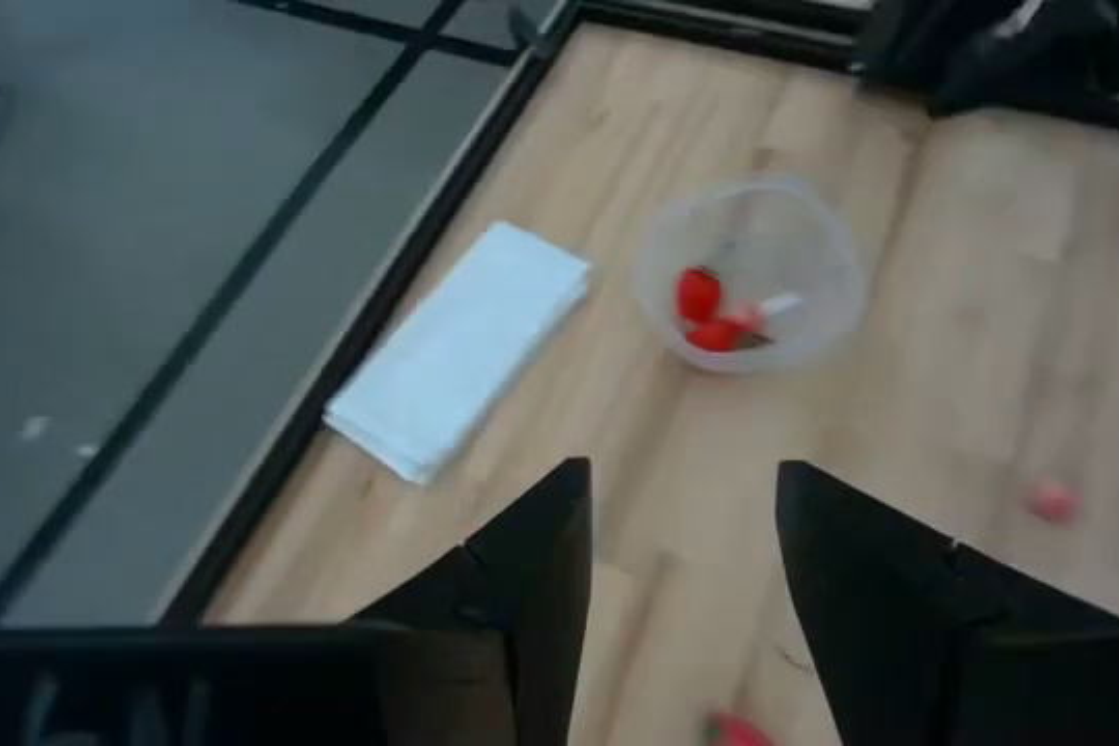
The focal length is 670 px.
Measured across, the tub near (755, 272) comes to 19.0 cm.
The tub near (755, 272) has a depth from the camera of 58.5 cm.
